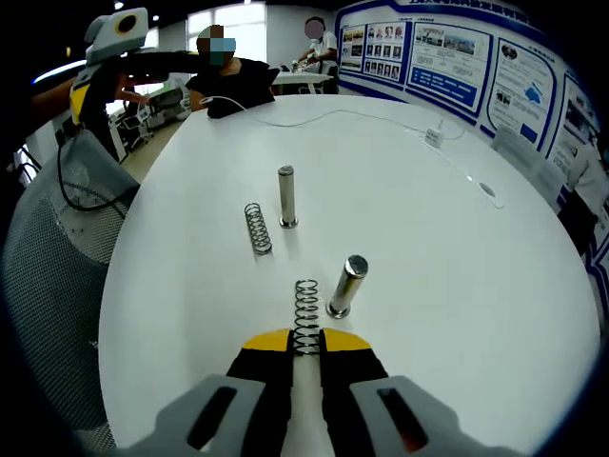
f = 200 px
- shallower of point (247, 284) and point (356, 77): Point (247, 284)
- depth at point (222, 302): 13.2 centimeters
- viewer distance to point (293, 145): 29.9 centimeters
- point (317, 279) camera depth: 14.8 centimeters
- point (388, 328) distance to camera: 12.2 centimeters
